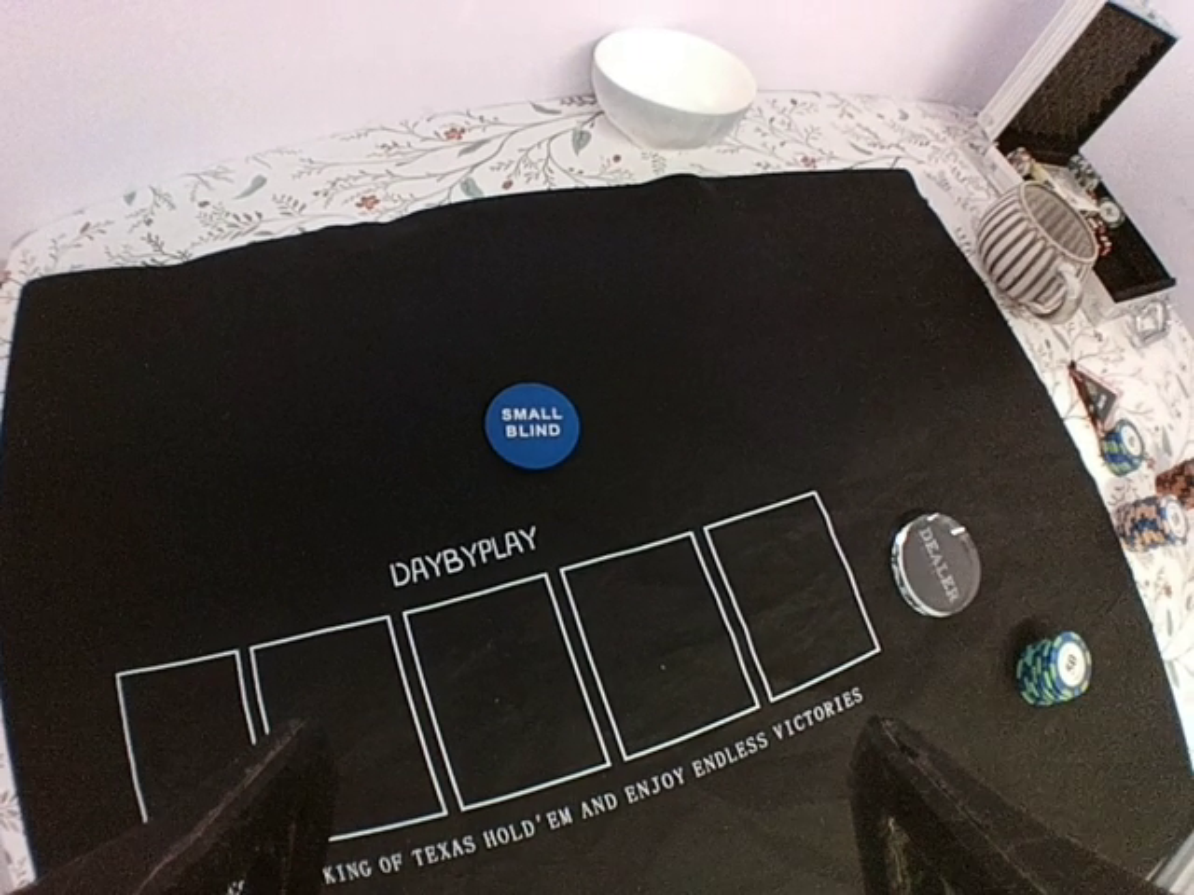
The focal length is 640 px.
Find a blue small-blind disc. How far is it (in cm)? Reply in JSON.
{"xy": [532, 424], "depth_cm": 33.0}
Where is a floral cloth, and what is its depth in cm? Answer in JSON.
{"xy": [379, 172], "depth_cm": 40.0}
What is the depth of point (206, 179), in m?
0.381
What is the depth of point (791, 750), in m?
0.275
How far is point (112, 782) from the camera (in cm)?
21.5
